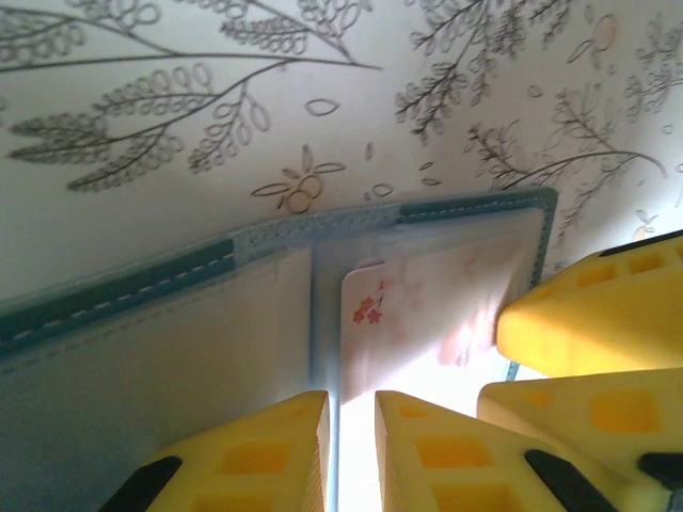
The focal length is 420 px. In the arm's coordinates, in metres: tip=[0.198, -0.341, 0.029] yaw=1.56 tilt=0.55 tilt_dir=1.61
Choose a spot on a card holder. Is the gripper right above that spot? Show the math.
Card holder: pixel (124, 362)
Going straight down, the gripper lands at: (343, 397)
Error right in the picture ≈ -0.041 m
Error up in the picture ≈ 0.024 m
Picture right, in the arm's axes = (cos(yaw), sin(yaw)) = (cos(1.56), sin(1.56)) = (0.011, 1.000)
Picture up, in the arm's axes = (-sin(yaw), cos(yaw)) = (-1.000, 0.011)
Move = error right * picture right + error up * picture up = -0.041 * (0.011, 1.000) + 0.024 * (-1.000, 0.011) = (-0.024, -0.041) m
Goal = tip + move = (0.198, -0.341) + (-0.024, -0.041) = (0.174, -0.382) m
Length of the move = sqrt((-0.024)^2 + (-0.041)^2) = 0.048 m
Lined up (within 0.02 m)? 0.048 >= 0.02, so no
